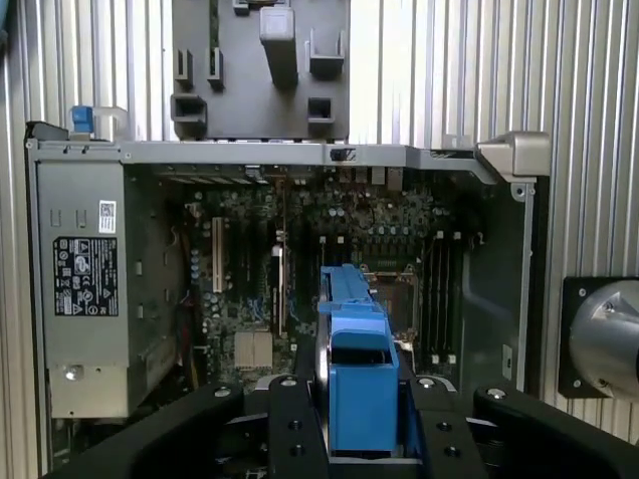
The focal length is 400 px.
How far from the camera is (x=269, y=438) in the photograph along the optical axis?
0.286 feet

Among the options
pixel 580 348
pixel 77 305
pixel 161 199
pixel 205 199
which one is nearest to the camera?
pixel 77 305

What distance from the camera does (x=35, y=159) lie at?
30.5 cm

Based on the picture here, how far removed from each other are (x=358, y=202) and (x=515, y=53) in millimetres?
268

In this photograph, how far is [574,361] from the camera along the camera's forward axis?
50.2 cm

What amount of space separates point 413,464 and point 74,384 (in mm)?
327

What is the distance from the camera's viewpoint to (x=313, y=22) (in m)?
0.464

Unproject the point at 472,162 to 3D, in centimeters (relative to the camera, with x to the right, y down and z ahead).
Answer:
(12.8, -6.5, 33.1)

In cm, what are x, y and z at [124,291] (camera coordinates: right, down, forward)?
(-15.7, 4.2, 31.6)

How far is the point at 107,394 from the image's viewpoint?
0.321 metres

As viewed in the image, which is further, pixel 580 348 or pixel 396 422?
pixel 580 348

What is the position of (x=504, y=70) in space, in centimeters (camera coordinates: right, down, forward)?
(22.6, -20.6, 48.1)

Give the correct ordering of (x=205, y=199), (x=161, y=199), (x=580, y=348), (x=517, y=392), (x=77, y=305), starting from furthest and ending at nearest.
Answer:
(x=580, y=348) → (x=205, y=199) → (x=161, y=199) → (x=77, y=305) → (x=517, y=392)

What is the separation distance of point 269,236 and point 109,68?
0.275 m

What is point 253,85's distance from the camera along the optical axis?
0.469 m

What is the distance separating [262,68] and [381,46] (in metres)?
0.144

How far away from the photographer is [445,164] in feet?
1.086

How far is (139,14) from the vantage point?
0.464 m

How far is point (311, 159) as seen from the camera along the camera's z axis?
12.26 inches

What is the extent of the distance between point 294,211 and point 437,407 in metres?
0.373

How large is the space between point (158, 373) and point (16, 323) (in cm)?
23.2

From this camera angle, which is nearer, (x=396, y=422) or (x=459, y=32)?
(x=396, y=422)

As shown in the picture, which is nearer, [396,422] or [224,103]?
[396,422]
